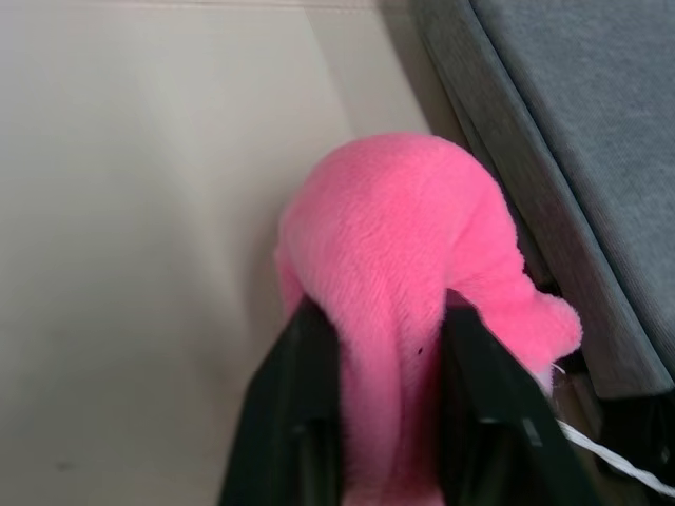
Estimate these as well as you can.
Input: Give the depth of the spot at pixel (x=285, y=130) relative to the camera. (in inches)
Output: About 5.2 in.
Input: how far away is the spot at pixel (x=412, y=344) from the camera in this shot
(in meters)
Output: The depth is 0.069 m.
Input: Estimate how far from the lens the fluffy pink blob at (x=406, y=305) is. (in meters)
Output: About 0.070 m.
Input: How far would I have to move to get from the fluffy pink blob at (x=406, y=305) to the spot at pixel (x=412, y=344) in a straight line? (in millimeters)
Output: It's about 7 mm.
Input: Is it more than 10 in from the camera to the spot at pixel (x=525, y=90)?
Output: no
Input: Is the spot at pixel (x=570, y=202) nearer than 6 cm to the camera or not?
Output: no
